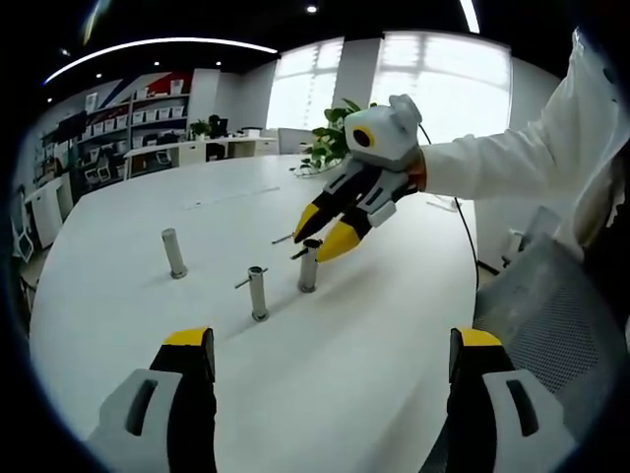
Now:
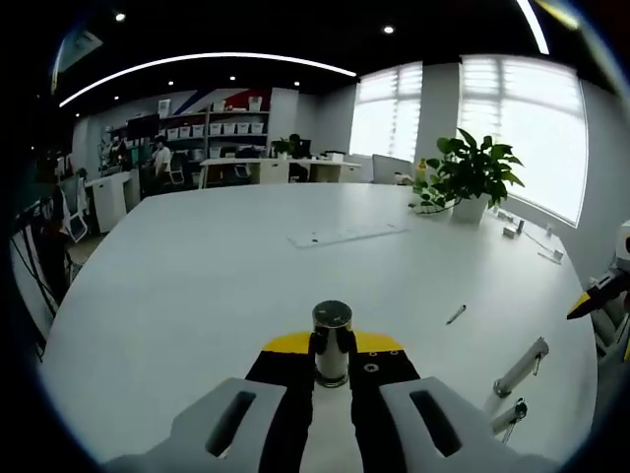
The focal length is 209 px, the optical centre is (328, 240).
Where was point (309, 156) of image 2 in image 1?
[226, 134]
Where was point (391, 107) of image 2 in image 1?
[308, 81]
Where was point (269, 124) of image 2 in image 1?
[189, 106]
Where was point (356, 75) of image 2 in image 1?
[277, 52]
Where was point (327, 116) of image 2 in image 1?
[247, 94]
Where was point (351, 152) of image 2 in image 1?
[268, 126]
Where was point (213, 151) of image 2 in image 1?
[135, 141]
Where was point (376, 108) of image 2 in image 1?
[294, 83]
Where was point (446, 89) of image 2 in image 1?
[364, 63]
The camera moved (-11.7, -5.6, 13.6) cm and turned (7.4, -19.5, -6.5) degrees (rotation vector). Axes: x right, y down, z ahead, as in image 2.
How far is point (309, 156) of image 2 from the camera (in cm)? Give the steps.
In image 1: (226, 134)
Lens distortion: too large to triangulate
Estimated depth ≈ 353.5 cm
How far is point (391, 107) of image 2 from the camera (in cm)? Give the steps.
In image 1: (308, 81)
Lens distortion: too large to triangulate
Estimated depth ≈ 295.0 cm
